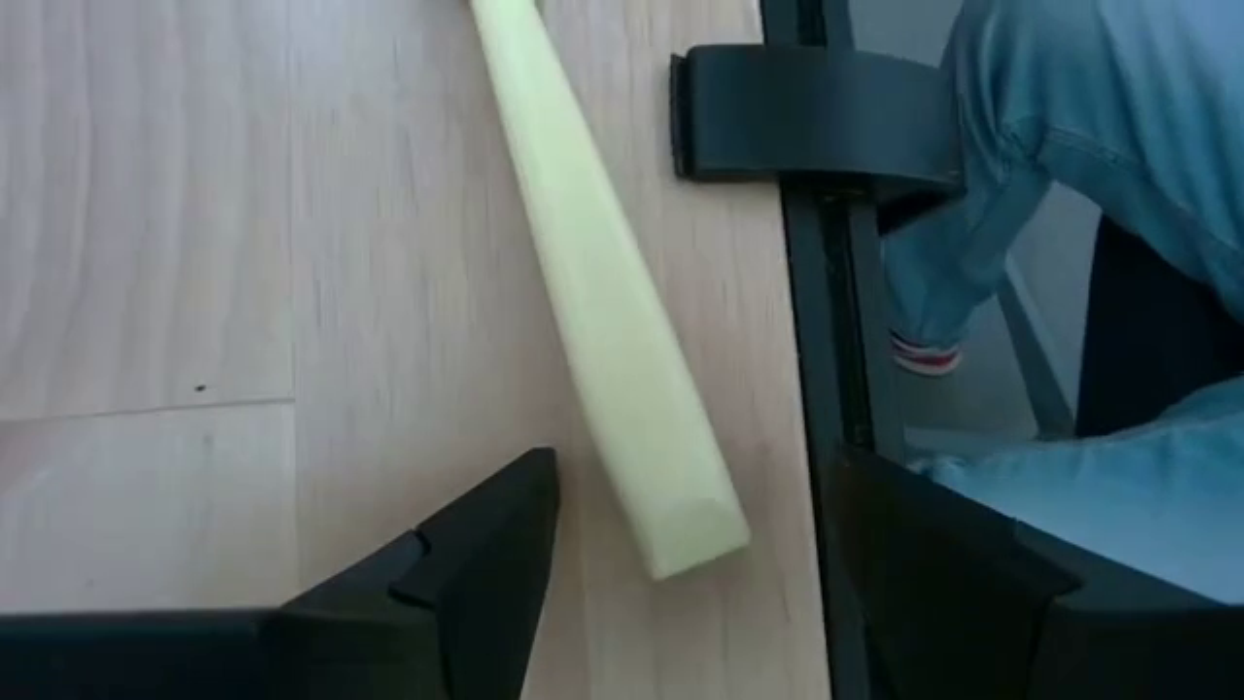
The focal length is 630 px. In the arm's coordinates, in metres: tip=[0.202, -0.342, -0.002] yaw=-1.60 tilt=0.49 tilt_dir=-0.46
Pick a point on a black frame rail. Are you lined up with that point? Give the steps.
Black frame rail: pixel (827, 333)
Going straight down, the gripper lands at: (685, 467)
Gap right in the picture ≈ 0.031 m
Gap up in the picture ≈ 0.025 m
Picture right, in the arm's axes = (cos(yaw), sin(yaw)) = (cos(-1.60), sin(-1.60)) = (-0.029, -1.000)
Picture up, in the arm's axes = (-sin(yaw), cos(yaw)) = (1.000, -0.029)
Move = gap right × picture right + gap up × picture up = 0.031 × (-0.029, -1.000) + 0.025 × (1.000, -0.029) = (0.024, -0.032) m
Target = tip + move = (0.202, -0.342) + (0.024, -0.032) = (0.226, -0.374) m
Length of the move = √(0.024² + (-0.032)²) = 0.040 m
Lined up (within 0.02 m)? 0.040 ≥ 0.02, so no
